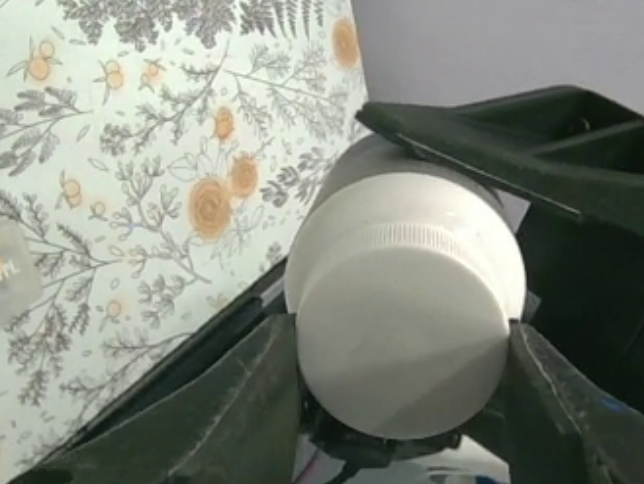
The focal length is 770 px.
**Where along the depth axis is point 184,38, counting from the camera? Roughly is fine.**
47 centimetres.

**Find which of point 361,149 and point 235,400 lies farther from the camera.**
Point 361,149.

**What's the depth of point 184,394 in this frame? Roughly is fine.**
10 centimetres.

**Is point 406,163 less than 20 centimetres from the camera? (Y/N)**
Y.

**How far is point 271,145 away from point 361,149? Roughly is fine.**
38 centimetres.

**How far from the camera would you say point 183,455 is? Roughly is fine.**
8 centimetres.

